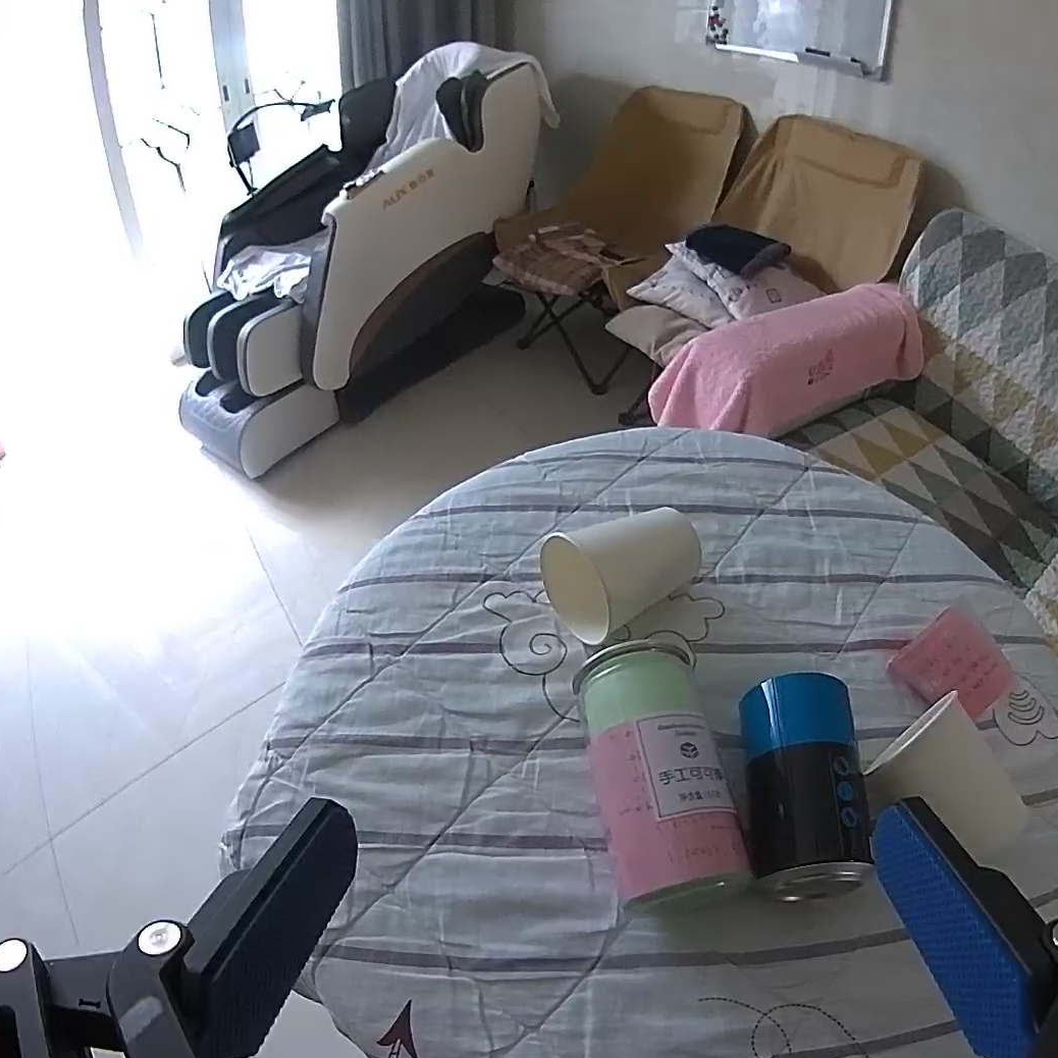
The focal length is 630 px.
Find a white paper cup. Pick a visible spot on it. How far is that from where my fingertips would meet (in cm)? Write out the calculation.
Where the fingertips would meet: pixel (609, 785), depth ≈ 13.1 cm
White paper cup: pixel (604, 574), depth ≈ 36.0 cm
Ahead = object depth - fingertip depth = 36.0 - 13.1 = 22.9 cm
Right of the fingertips ≈ -0.3 cm
Down from the fingertips ≈ -6.2 cm
Total distance = sqrt(ahead^2 + right^2 + down^2) = sqrt(22.9^2 + (-0.3)^2 + (-6.2)^2) = 23.7 cm
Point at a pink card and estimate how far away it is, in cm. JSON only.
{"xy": [950, 656], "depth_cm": 35.1}
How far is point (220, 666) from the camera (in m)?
1.218
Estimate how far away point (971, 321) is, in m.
1.033
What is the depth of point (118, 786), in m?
1.022
